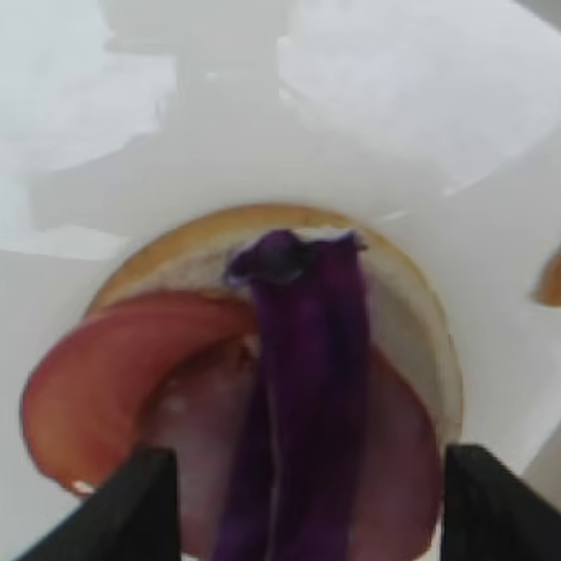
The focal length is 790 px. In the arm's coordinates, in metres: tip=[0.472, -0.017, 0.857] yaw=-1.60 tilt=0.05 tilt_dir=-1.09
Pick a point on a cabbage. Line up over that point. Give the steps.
Cabbage: pixel (297, 454)
Spot straight below the gripper: (306, 438)
Error right in the image ≈ -0.002 m
Error up in the image ≈ -0.003 m
Image right, in the arm's axes = (cos(yaw), sin(yaw)) = (cos(-1.60), sin(-1.60)) = (-0.029, -1.000)
Image up, in the arm's axes = (-sin(yaw), cos(yaw)) = (1.000, -0.029)
Move = error right × image right + error up × image up = -0.002 × (-0.029, -1.000) + (-0.003) × (1.000, -0.029) = (-0.003, 0.002) m
Goal = tip + move = (0.472, -0.017) + (-0.003, 0.002) = (0.469, -0.015) m
Length of the move = √((-0.003)² + 0.002²) = 0.004 m
Lined up to begin with (within 0.02 m)? 0.004 < 0.02, so yes
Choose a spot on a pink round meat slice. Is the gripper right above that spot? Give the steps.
Pink round meat slice: pixel (396, 474)
Spot straight below the gripper: (306, 438)
Error right in the image ≈ 0.018 m
Error up in the image ≈ -0.015 m
Image right, in the arm's axes = (cos(yaw), sin(yaw)) = (cos(-1.60), sin(-1.60)) = (-0.029, -1.000)
Image up, in the arm's axes = (-sin(yaw), cos(yaw)) = (1.000, -0.029)
Move = error right × image right + error up × image up = 0.018 × (-0.029, -1.000) + (-0.015) × (1.000, -0.029) = (-0.016, -0.018) m
Goal = tip + move = (0.472, -0.017) + (-0.016, -0.018) = (0.456, -0.035) m
Length of the move = √((-0.016)² + (-0.018)²) = 0.024 m
Lined up (within 0.02 m)? 0.024 ≥ 0.02, so no
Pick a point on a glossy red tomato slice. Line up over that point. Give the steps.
Glossy red tomato slice: pixel (102, 399)
Spot straight below the gripper: (306, 438)
Error right in the image ≈ -0.040 m
Error up in the image ≈ -0.002 m
Image right, in the arm's axes = (cos(yaw), sin(yaw)) = (cos(-1.60), sin(-1.60)) = (-0.029, -1.000)
Image up, in the arm's axes = (-sin(yaw), cos(yaw)) = (1.000, -0.029)
Move = error right × image right + error up × image up = -0.040 × (-0.029, -1.000) + (-0.002) × (1.000, -0.029) = (-0.001, 0.040) m
Goal = tip + move = (0.472, -0.017) + (-0.001, 0.040) = (0.471, 0.023) m
Length of the move = √((-0.001)² + 0.040²) = 0.040 m
Lined up to begin with (within 0.02 m)? 0.040 ≥ 0.02, so no
